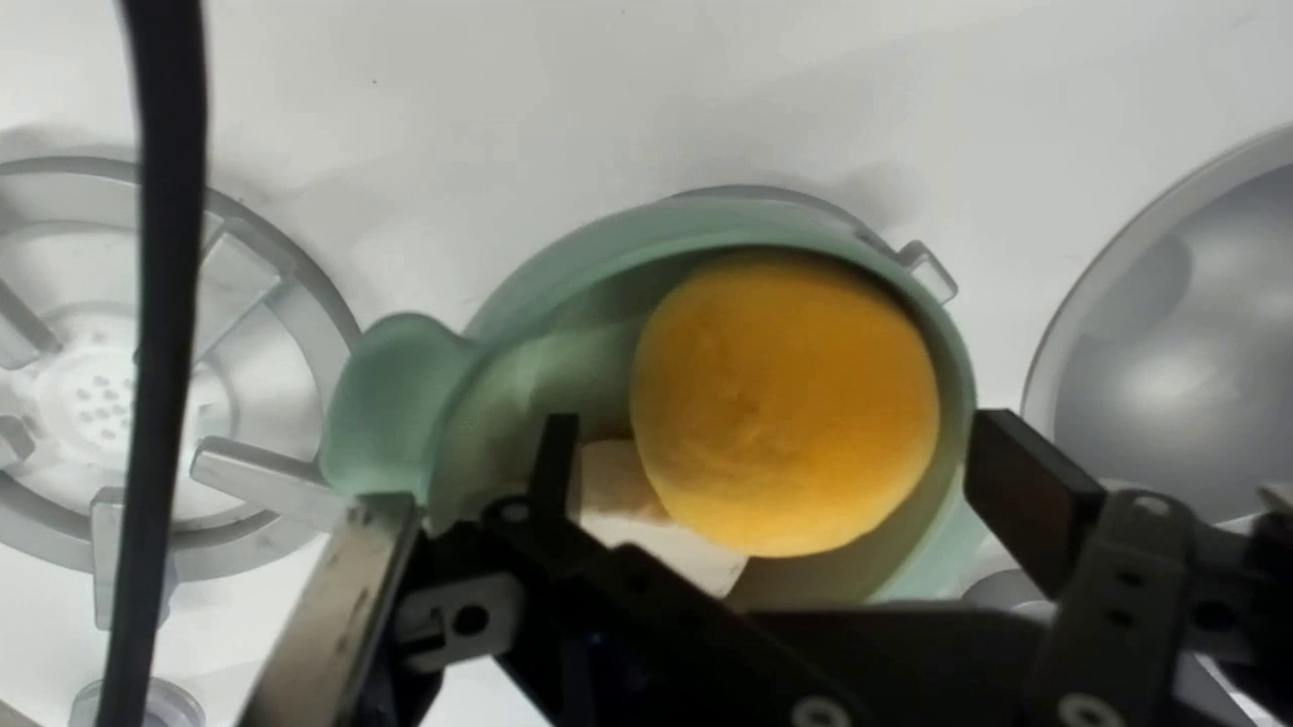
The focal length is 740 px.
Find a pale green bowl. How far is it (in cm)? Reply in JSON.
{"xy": [554, 370], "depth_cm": 15.6}
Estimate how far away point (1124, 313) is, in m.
0.238
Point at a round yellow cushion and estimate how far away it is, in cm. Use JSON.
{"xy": [783, 397], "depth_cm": 13.4}
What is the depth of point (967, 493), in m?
0.167
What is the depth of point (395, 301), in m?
0.209
